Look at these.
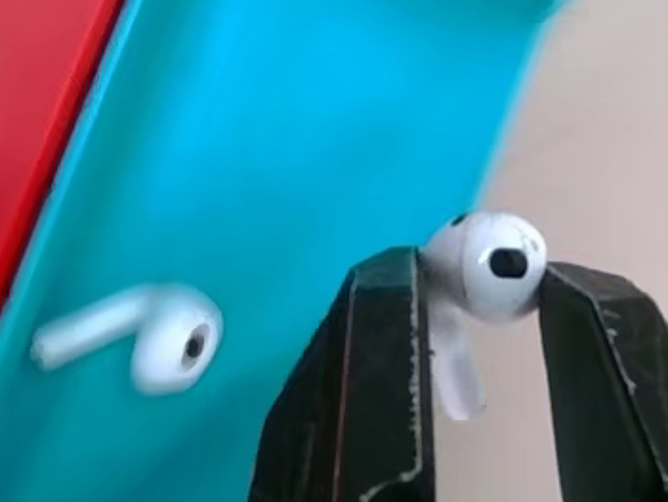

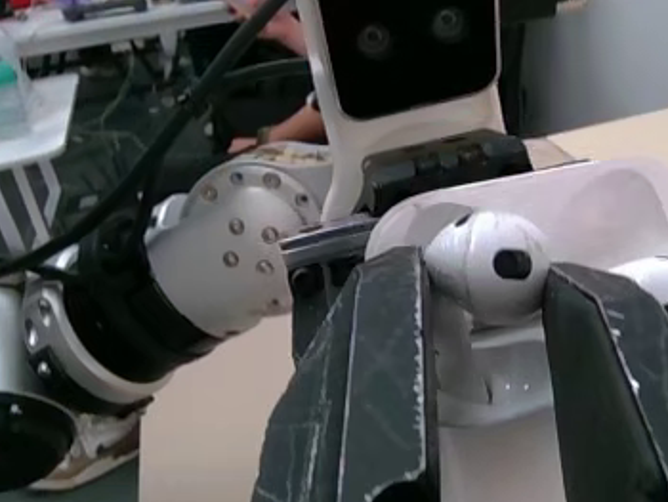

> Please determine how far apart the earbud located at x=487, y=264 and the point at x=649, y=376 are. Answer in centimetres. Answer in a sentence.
The earbud located at x=487, y=264 and the point at x=649, y=376 sit about 3 cm from each other.
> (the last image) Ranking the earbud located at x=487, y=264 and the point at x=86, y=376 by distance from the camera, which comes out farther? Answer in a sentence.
Of the earbud located at x=487, y=264 and the point at x=86, y=376, the one with the larger depth is the point at x=86, y=376.
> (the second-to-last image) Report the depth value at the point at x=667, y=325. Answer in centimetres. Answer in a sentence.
The distance between the lens and the point at x=667, y=325 is 7 cm.
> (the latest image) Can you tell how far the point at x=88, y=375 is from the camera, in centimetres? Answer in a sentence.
The distance from the camera to the point at x=88, y=375 comes out to 29 cm.
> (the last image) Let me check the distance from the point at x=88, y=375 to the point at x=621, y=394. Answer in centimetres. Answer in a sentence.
The segment joining the point at x=88, y=375 and the point at x=621, y=394 has a length of 26 cm.
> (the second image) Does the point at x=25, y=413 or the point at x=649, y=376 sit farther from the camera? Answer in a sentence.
Given the point at x=25, y=413 and the point at x=649, y=376, the farther one from the lens is the point at x=25, y=413.
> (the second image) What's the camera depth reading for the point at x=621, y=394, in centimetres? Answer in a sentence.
Looking through the camera, the point at x=621, y=394 is about 6 cm away.
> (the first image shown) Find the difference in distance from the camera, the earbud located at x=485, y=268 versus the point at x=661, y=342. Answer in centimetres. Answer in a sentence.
How much farther the earbud located at x=485, y=268 is than the point at x=661, y=342 from the camera: 2 cm.
